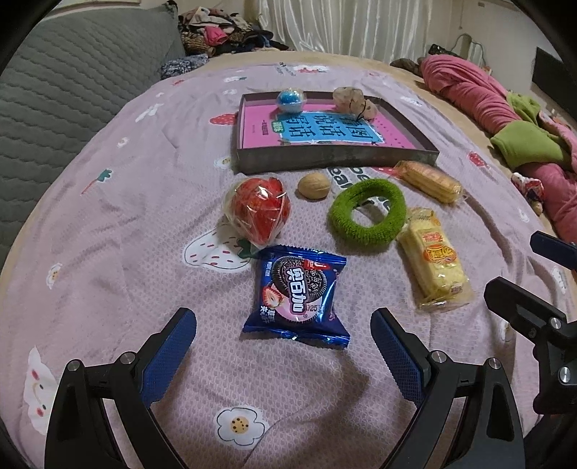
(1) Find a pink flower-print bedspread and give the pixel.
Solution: (126,202)
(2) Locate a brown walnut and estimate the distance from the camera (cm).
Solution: (314,186), 23.1 centimetres
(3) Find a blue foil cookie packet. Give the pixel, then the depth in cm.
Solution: (298,294), 14.4 centimetres
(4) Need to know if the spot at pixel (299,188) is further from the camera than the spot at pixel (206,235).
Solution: Yes.
